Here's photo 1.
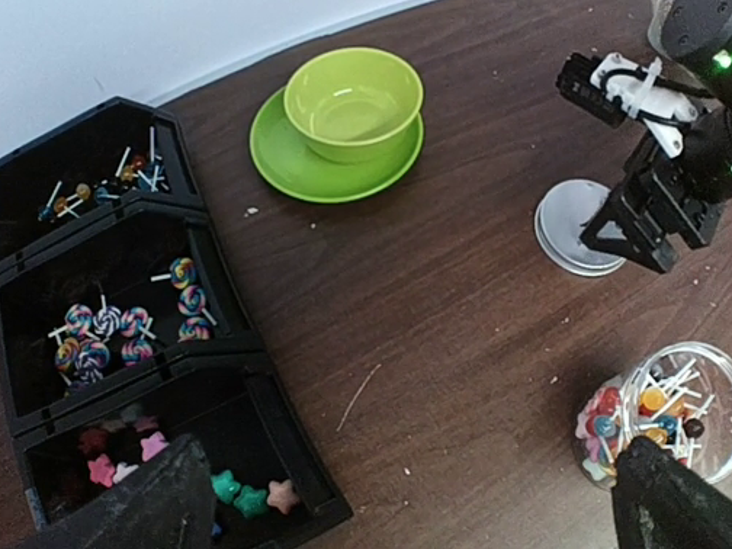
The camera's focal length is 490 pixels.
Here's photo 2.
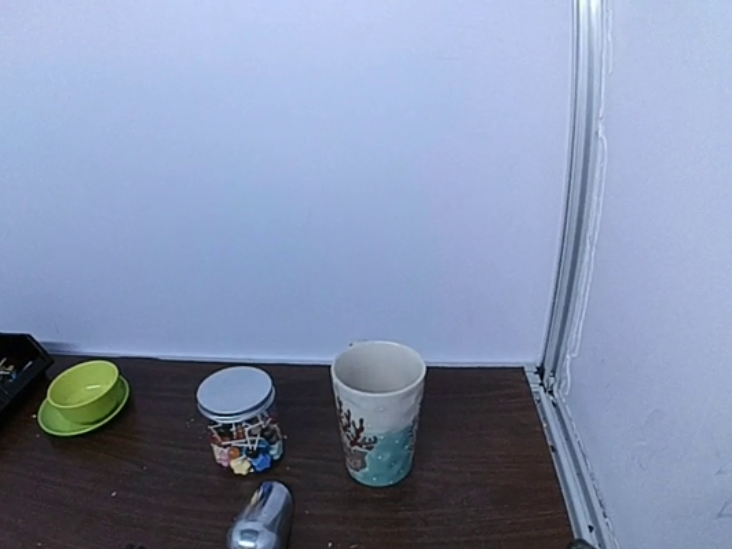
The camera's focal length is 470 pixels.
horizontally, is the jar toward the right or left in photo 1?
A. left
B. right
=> B
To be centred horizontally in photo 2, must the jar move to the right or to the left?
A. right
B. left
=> A
